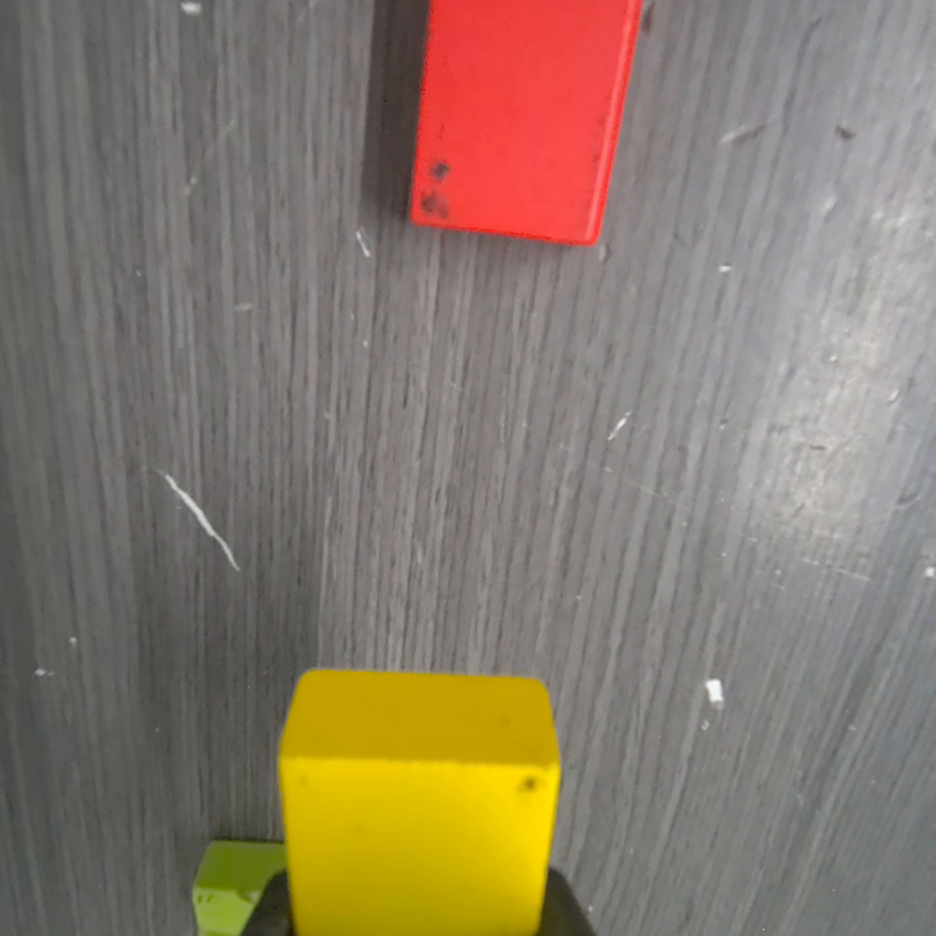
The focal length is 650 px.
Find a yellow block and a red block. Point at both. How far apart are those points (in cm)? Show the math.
Yellow block: at (416, 870), depth ~ 7.2 cm
Red block: at (525, 107), depth ~ 9.3 cm
Gap in the image plane ~ 9.4 cm
Depth gap = 9.3 - 7.2 = 2.1 cm
Straight-line distance = sqrt(gap in the image plane**2 + depth gap**2) = sqrt(9.4**2 + 2.1**2) = 9.6 cm
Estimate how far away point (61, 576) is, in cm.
14.2
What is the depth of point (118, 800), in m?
0.16
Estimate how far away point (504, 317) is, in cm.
11.8
